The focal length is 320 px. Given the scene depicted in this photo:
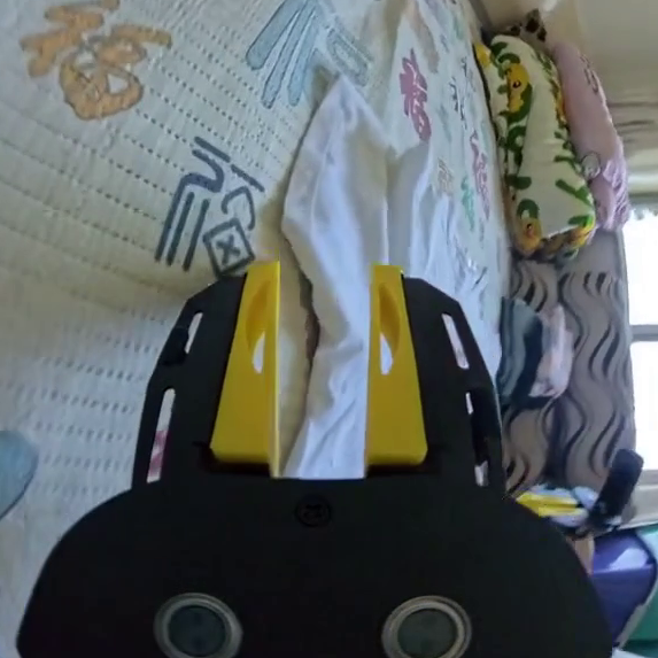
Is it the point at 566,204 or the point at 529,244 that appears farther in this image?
the point at 529,244

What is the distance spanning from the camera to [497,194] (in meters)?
0.977

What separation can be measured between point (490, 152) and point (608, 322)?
899 mm

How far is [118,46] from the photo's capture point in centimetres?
10.8

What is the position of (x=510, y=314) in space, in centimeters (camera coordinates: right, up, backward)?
(63.5, 2.9, -103.1)

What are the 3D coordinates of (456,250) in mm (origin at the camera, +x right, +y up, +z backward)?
(235, 135, -549)

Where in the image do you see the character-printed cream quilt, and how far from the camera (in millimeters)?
(111, 75), 112 millimeters

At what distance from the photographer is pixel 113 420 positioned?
0.151 metres

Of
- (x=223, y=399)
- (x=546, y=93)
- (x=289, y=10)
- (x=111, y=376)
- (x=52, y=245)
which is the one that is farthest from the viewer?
(x=546, y=93)

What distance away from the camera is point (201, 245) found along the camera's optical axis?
180mm

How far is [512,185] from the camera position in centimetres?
111.1

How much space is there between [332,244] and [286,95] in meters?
0.131

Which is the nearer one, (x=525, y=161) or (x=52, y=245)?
(x=52, y=245)

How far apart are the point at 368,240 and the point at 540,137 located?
1.239 meters

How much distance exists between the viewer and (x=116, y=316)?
147 mm

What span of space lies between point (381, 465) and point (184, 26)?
252 millimetres

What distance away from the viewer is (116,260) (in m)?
0.142

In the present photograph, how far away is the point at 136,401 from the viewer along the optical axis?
16.1cm
